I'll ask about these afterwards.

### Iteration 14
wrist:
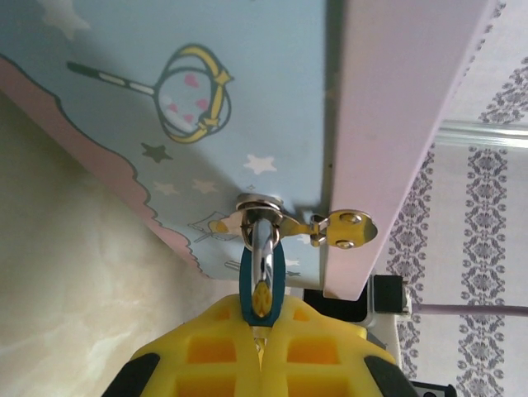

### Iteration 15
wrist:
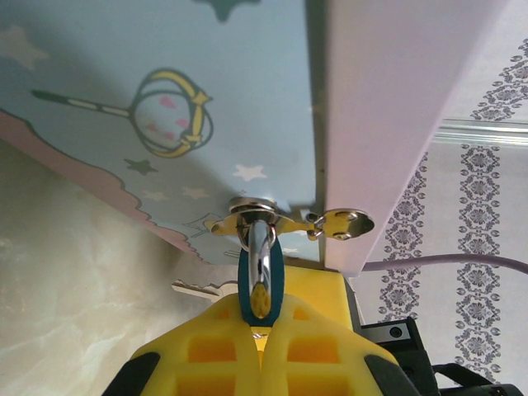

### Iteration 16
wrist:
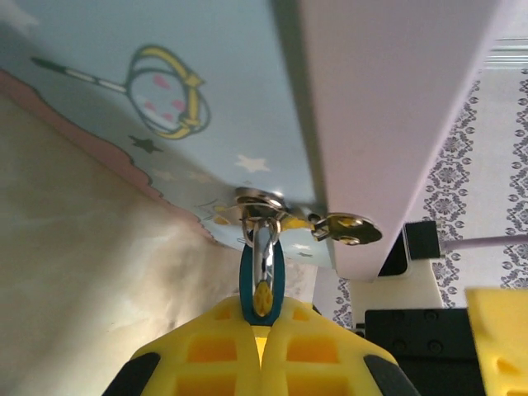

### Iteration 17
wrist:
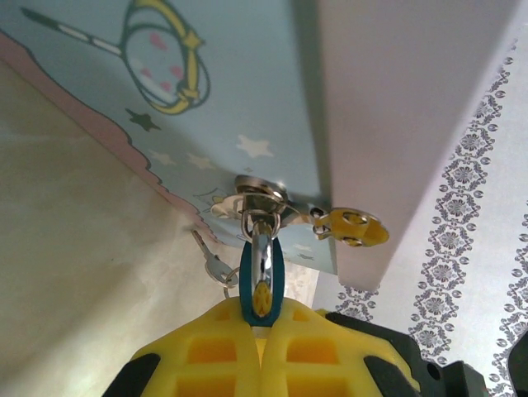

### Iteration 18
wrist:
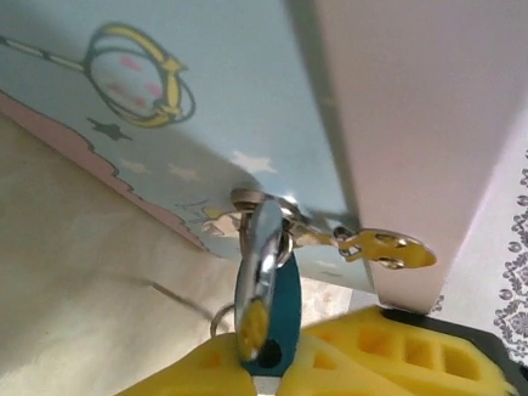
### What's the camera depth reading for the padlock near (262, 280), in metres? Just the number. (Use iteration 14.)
0.075

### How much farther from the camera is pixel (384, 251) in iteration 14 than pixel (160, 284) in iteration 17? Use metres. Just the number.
0.524

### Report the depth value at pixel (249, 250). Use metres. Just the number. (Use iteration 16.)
0.083

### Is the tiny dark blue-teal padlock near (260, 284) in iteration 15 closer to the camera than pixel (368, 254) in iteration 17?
Yes.

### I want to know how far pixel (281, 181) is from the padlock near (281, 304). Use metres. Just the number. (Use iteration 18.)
0.023

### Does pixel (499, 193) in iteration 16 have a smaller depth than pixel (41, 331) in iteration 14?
No.

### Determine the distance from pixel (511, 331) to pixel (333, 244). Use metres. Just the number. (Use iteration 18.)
0.575

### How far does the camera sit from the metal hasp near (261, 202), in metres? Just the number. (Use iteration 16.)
0.078

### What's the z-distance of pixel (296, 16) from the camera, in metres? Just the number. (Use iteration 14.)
0.040

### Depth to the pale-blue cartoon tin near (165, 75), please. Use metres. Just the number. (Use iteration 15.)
0.049

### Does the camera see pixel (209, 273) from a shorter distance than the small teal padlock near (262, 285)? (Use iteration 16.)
No.

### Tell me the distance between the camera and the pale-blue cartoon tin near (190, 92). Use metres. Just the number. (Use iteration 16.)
0.049

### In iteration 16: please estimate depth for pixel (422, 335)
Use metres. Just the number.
0.153

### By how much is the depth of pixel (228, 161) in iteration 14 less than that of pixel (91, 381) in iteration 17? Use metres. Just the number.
0.026

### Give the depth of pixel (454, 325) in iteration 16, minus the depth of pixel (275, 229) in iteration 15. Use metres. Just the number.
0.061

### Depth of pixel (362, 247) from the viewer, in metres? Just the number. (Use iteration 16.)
0.095

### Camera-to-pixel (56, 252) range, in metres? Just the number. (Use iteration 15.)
0.095

